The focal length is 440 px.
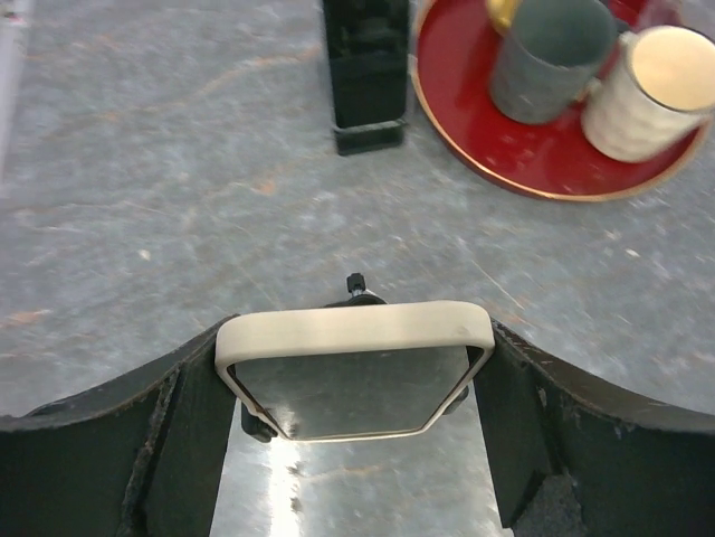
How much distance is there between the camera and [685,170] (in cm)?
43.2

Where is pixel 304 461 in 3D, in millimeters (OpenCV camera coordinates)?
(-48, 153, 351)

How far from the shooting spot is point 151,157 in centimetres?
42.7

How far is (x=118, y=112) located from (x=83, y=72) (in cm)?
6.7

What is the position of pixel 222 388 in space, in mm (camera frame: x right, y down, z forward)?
(-39, 33, 121)

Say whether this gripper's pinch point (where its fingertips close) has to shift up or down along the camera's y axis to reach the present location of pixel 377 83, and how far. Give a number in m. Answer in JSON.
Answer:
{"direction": "up", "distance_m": 0.176}

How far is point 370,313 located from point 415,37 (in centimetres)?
41.6

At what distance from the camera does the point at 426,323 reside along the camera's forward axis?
0.382 ft

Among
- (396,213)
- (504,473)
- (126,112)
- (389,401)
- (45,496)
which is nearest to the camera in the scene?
(45,496)

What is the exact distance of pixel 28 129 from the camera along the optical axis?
43.4 cm

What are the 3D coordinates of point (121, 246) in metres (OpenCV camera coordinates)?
(-0.223, -0.022, 0.400)

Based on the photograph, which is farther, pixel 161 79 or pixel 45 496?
pixel 161 79

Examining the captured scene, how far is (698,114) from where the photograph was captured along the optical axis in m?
0.350

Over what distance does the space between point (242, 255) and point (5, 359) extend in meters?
0.217

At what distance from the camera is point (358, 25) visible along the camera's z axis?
1.075 ft

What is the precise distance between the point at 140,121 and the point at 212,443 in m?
0.423

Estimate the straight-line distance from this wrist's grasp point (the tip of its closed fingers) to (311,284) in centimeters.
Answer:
24.8

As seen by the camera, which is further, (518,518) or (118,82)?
(118,82)

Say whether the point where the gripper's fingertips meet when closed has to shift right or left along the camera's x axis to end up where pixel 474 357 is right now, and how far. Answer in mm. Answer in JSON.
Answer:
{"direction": "right", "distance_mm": 33}

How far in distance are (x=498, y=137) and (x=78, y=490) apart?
0.443 meters

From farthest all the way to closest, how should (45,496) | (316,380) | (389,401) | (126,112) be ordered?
(126,112) > (389,401) > (316,380) > (45,496)

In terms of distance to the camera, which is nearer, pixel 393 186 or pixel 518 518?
pixel 518 518

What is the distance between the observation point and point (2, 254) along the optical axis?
39.6 centimetres

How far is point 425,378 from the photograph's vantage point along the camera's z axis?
14.0 cm

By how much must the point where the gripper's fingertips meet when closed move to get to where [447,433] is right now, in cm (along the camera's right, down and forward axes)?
(7.0, 11.5, 20.9)

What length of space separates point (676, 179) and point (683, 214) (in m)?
0.037

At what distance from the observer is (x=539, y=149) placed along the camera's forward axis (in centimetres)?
43.1
